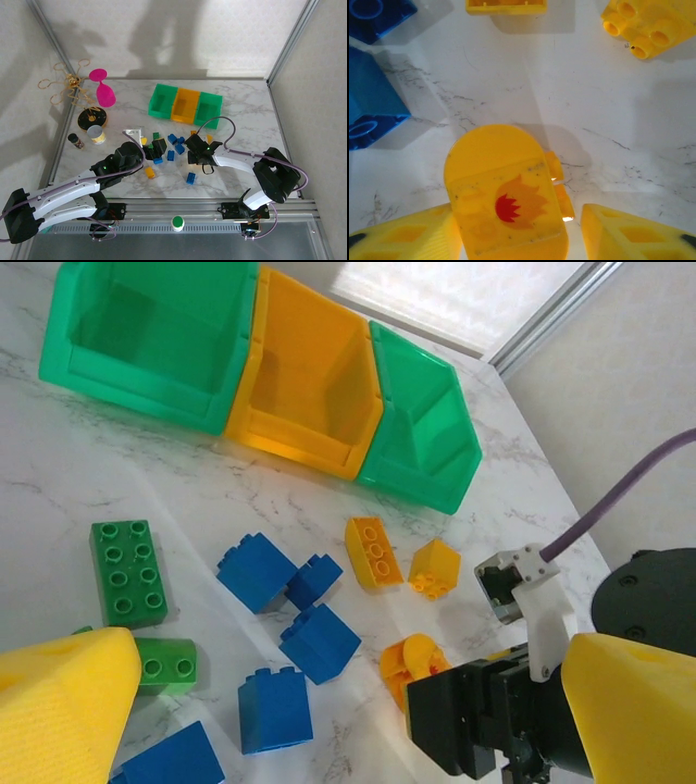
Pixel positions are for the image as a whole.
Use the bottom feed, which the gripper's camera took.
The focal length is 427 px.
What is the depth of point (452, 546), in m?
0.452
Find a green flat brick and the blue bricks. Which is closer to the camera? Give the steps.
Green flat brick: at (130, 570), depth ≈ 24.7 cm
Blue bricks: at (319, 644), depth ≈ 27.6 cm
Comparison: 24.7 < 27.6
Answer: green flat brick
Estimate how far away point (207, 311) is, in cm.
41.1
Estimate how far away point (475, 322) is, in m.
0.747
